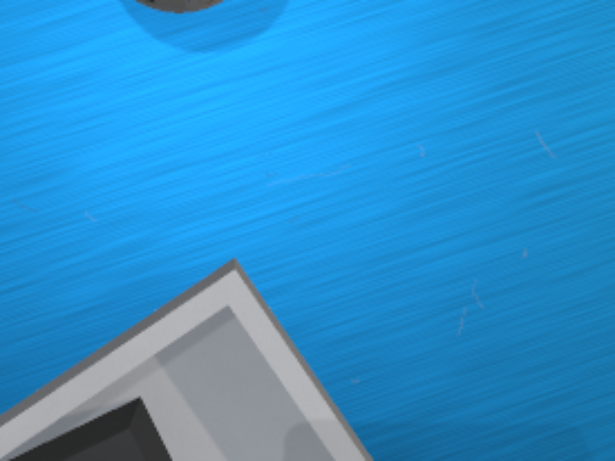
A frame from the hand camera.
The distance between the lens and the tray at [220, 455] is 0.458 meters.
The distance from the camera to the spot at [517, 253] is 0.462 meters.
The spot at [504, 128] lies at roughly 0.460 meters from the camera.
